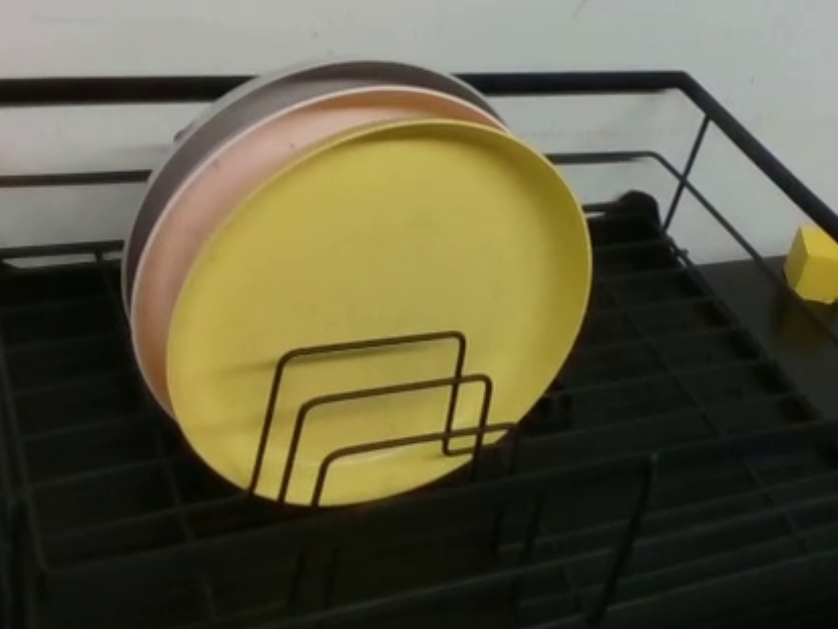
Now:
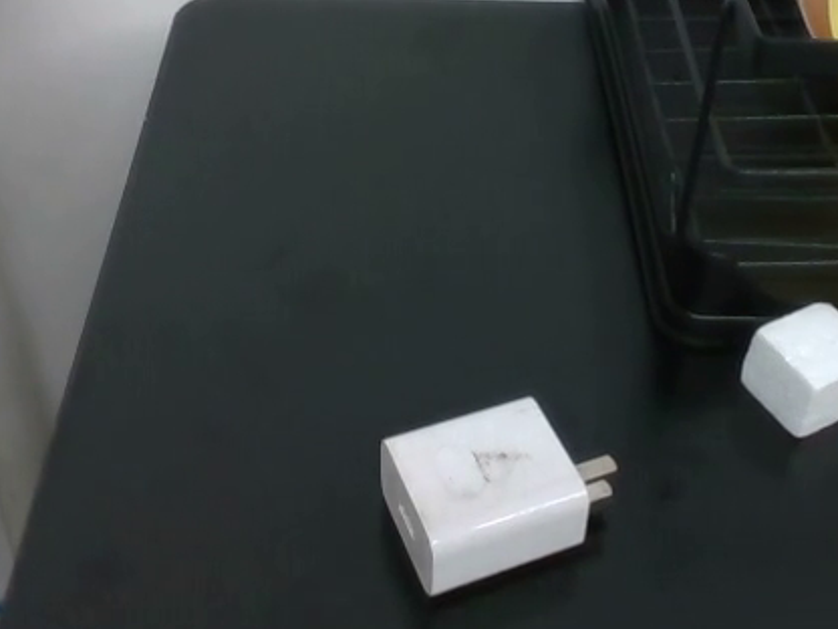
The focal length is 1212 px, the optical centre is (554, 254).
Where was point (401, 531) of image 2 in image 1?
out of view
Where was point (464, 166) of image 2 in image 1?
out of view
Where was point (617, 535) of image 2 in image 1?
out of view
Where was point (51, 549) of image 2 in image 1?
out of view
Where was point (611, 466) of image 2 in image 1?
out of view
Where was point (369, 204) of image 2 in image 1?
out of view
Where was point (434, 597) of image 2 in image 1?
out of view
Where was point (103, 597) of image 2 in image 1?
out of view
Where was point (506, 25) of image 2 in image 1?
out of view
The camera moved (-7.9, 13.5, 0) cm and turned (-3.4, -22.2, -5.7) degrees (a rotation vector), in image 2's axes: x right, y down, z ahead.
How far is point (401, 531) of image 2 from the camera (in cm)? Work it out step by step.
Same point in image 1: out of view, so can't triangulate
Estimated depth: about 39.6 cm
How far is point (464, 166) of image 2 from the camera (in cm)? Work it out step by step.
Same point in image 1: out of view, so can't triangulate
Estimated depth: about 57.2 cm
